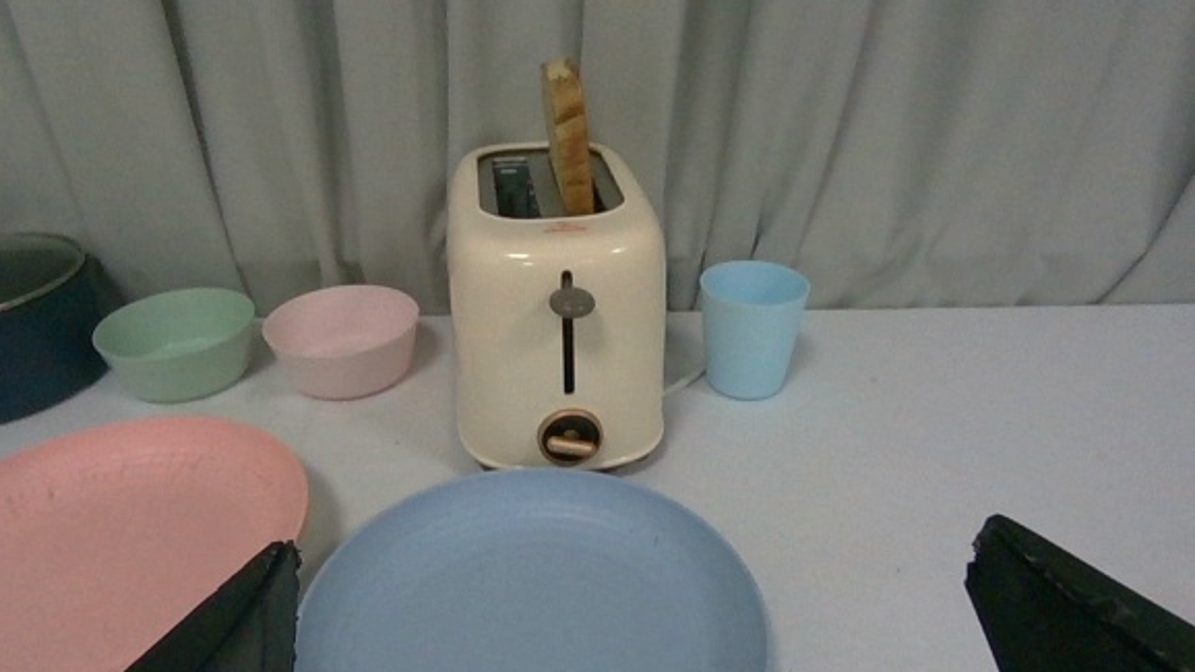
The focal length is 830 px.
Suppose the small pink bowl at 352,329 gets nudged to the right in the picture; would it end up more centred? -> yes
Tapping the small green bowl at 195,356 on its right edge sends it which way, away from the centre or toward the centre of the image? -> away from the centre
